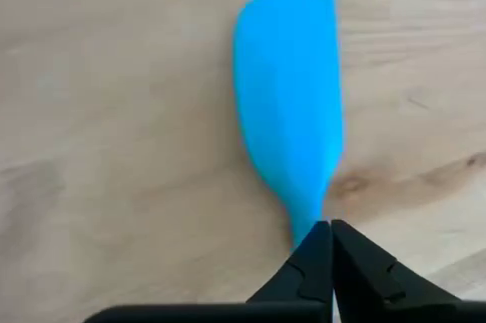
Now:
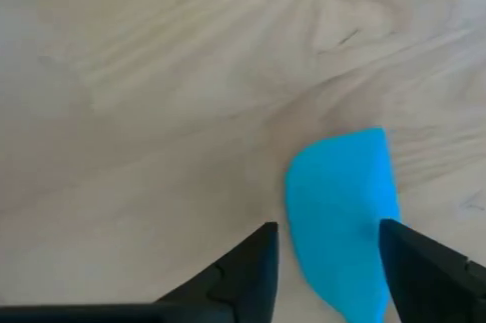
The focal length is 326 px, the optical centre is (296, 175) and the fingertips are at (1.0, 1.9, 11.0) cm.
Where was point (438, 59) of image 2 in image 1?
out of view
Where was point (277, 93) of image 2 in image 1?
out of view
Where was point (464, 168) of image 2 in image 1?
[409, 59]
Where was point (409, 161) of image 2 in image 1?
[357, 41]
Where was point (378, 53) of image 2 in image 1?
out of view
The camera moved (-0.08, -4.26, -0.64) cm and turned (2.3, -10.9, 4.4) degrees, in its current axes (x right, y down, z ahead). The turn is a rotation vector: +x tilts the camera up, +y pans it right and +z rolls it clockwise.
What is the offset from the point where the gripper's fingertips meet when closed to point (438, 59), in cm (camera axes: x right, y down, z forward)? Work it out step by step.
Match in image 1: out of view, so can't triangulate
Estimated depth: about 11.6 cm
Right of the camera = (x - centre x) * depth / focal length = (438 - 296) * 11.6 / 326 = 5.1 cm
Down from the camera = (y - centre y) * depth / focal length = (59 - 175) * 11.6 / 326 = -4.1 cm
Offset = (right, down, depth) - fingertips = (5.1, -4.1, 11.6) - (1.0, 1.9, 11.0) = (4.1, -6.0, 0.6) cm
Between the fingers? no
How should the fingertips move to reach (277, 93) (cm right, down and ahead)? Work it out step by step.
Match in image 1: out of view, so can't triangulate
Estimated depth: about 11.2 cm
Right of the camera = (x - centre x) * depth / focal length = (277 - 296) * 11.2 / 326 = -0.7 cm
Down from the camera = (y - centre y) * depth / focal length = (93 - 175) * 11.2 / 326 = -2.8 cm
Offset = (right, down, depth) - fingertips = (-0.7, -2.8, 11.2) - (1.0, 1.9, 11.0) = (-1.7, -4.7, 0.2) cm
Between the fingers? no
